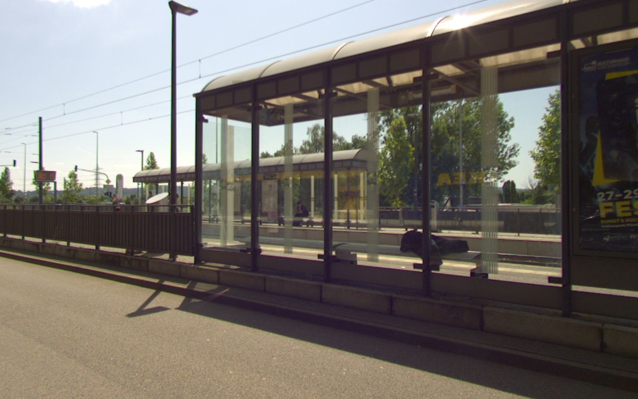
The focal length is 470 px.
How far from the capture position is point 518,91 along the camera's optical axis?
21.6ft

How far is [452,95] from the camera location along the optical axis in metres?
7.04

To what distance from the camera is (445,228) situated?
18.5 meters

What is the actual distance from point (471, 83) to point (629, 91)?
2.89 meters

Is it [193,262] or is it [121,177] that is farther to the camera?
[121,177]

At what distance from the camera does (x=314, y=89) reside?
629 cm

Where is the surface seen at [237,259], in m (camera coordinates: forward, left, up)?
(7.29, 1.28, -0.91)

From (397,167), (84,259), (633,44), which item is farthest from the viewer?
(397,167)

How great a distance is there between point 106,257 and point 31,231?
4265 mm

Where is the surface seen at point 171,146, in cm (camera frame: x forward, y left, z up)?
(844, 271, 93)

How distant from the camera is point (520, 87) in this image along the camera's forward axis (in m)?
6.45

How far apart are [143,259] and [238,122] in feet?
10.1

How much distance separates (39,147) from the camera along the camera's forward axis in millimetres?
40866

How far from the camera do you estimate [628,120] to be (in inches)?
166

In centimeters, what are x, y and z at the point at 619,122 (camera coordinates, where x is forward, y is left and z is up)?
(427, -258, 65)

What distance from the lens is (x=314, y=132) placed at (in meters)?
79.6

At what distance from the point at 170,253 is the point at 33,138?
4035cm

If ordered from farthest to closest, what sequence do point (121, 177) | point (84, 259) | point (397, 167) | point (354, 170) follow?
point (397, 167) → point (121, 177) → point (354, 170) → point (84, 259)

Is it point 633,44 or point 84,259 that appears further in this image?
point 84,259

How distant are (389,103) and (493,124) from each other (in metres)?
2.93

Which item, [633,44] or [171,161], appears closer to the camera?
[633,44]

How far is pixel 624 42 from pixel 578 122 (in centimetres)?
73

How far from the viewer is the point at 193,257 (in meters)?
7.84
